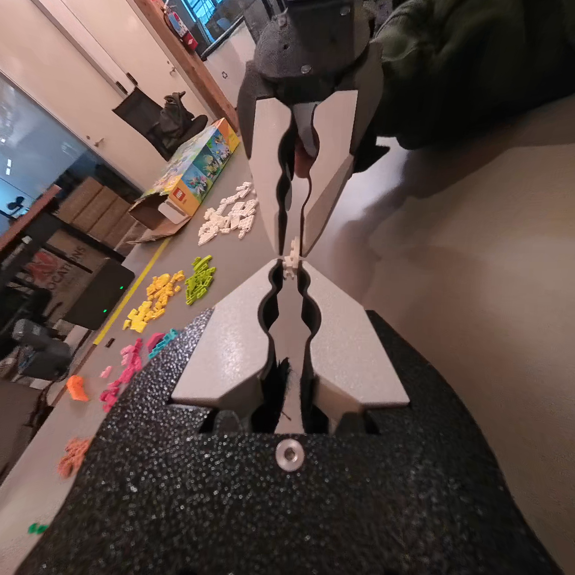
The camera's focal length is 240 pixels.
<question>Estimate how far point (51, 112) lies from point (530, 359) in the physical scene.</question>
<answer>4.40 metres</answer>
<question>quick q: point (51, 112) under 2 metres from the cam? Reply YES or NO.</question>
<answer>NO</answer>
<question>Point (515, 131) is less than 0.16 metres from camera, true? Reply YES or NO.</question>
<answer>NO</answer>
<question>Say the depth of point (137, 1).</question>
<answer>2.41 metres</answer>
